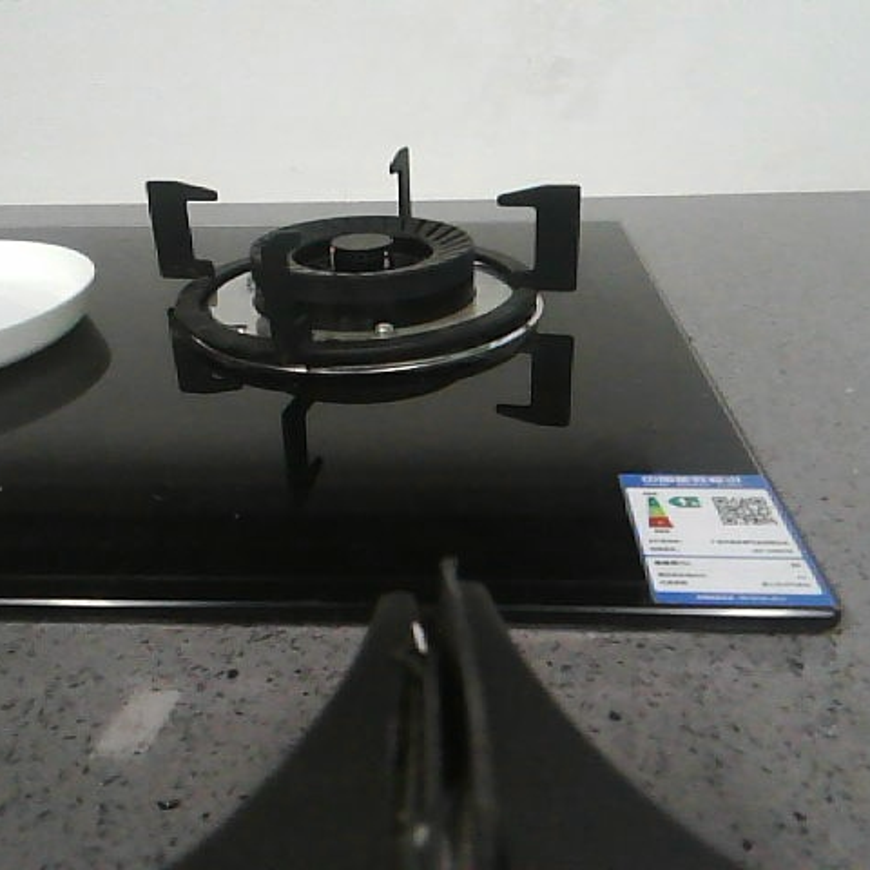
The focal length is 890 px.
How far forward until the jaws are level with the label, in mm? A rough figure will do. Reply in plain English.

Along where the gripper points, the separation between its tips and the label is 125 mm.

Lateral shift needed to align the end effector with the label, in mm? A rough figure will do. Reply in plain English.

Taken left-right from the claw, the label is located 81 mm to the right.

